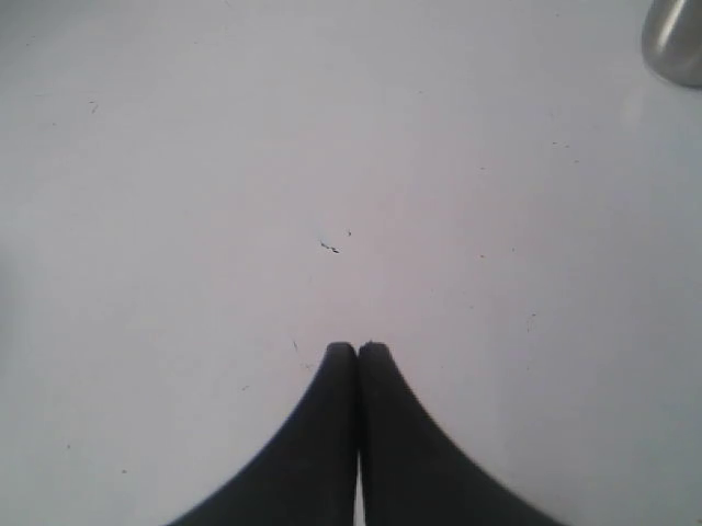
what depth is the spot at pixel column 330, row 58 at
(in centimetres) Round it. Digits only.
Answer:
47
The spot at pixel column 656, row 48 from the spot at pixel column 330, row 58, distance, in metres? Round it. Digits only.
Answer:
0.25
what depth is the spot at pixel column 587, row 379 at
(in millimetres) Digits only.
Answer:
279
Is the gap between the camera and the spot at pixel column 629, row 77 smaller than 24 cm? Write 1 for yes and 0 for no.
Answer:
0
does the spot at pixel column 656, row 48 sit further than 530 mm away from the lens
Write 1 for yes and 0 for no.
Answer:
0
